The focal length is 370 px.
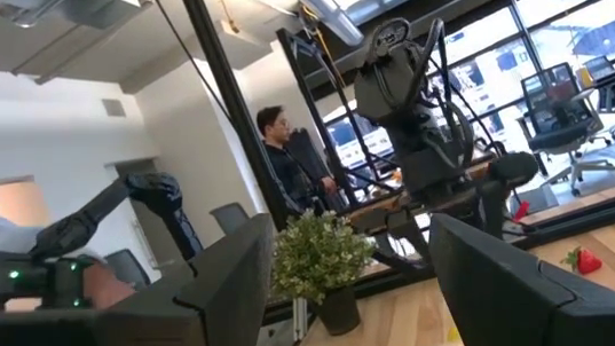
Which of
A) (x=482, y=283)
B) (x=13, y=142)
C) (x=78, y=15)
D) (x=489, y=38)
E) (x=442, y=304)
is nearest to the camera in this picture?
(x=482, y=283)

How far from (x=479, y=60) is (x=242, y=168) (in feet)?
9.516

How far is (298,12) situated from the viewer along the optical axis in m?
3.979

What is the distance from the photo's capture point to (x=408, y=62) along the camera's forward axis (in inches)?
13.99

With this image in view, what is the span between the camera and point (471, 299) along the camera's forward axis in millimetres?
84

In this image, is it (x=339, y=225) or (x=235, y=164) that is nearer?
(x=339, y=225)

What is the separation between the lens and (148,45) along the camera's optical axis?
3.826m

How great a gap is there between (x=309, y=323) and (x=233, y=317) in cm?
76.7

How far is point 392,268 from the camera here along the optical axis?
789mm

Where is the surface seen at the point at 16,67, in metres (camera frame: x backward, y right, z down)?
(-3.365, -2.562, -0.935)

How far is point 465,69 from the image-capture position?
4.127m

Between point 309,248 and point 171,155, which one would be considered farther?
point 171,155

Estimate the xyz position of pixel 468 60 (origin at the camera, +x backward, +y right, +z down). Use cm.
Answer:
(-411.3, 183.7, -128.1)

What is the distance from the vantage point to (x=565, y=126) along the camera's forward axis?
339.6 cm

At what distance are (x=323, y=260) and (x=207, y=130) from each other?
3716mm

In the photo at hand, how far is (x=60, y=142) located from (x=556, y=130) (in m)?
4.661

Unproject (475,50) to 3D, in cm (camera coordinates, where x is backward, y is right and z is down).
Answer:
(-408.2, 190.4, -137.8)

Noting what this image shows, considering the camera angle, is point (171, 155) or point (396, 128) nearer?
point (396, 128)

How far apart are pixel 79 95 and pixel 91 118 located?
0.260 meters

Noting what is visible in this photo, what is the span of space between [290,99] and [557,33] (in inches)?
118.20

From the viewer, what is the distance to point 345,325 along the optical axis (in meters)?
0.670

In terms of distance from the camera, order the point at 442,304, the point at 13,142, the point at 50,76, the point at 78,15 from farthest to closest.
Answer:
1. the point at 50,76
2. the point at 13,142
3. the point at 78,15
4. the point at 442,304

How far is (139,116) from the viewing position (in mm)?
4433
